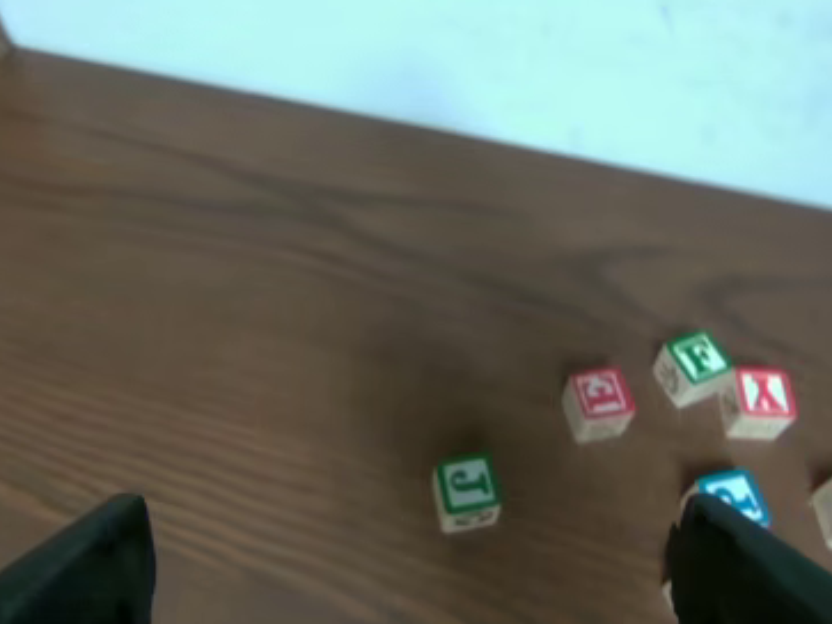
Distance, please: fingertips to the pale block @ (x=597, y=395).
0.345 m

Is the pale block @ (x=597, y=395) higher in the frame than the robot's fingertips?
yes

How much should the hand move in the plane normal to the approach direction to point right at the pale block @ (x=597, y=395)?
0.108 m right / 0.175 m down

